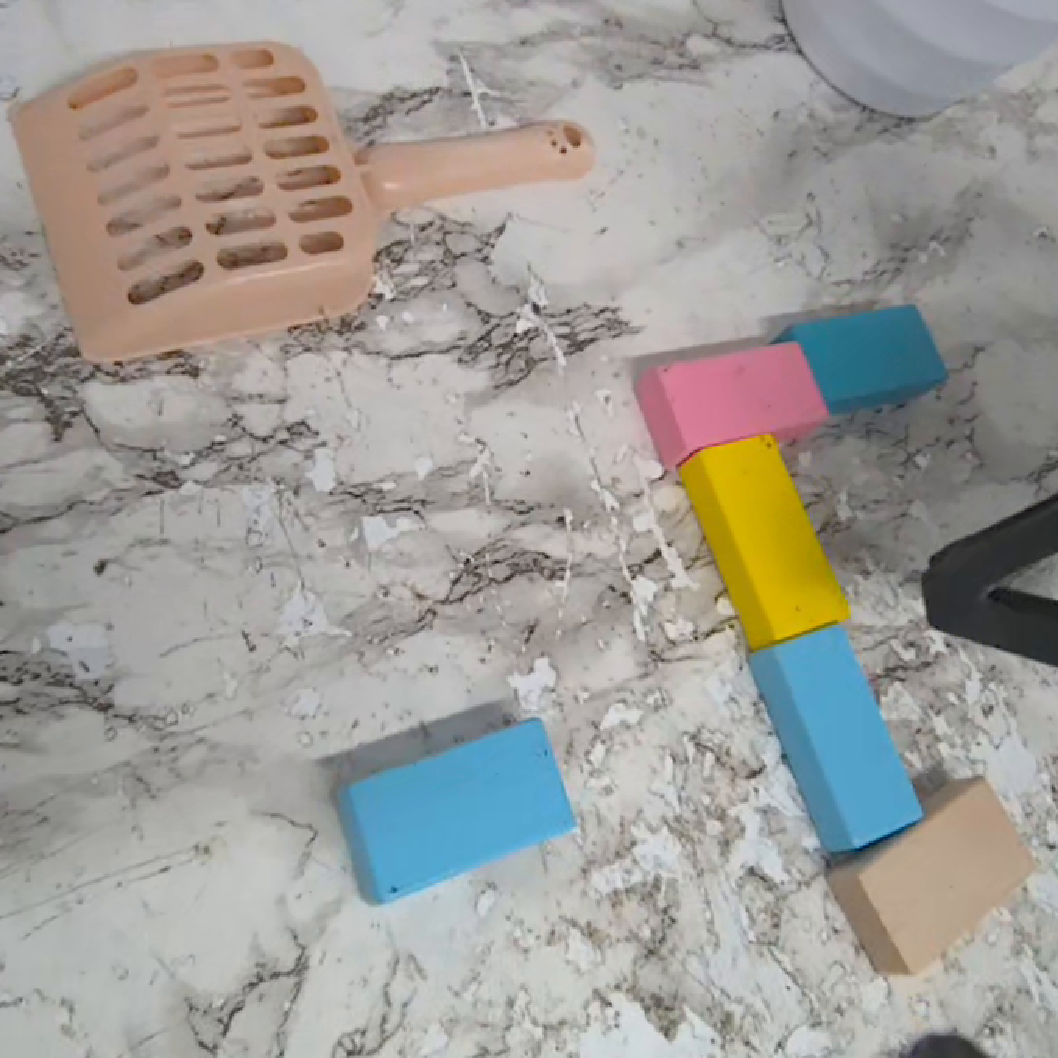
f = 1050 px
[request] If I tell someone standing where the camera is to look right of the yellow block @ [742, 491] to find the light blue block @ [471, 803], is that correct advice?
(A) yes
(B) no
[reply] (B)
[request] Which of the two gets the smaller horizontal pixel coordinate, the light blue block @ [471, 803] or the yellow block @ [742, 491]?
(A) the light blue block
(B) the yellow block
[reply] (A)
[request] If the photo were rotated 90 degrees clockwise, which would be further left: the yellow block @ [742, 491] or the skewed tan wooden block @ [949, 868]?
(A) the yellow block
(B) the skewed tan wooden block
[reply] (B)
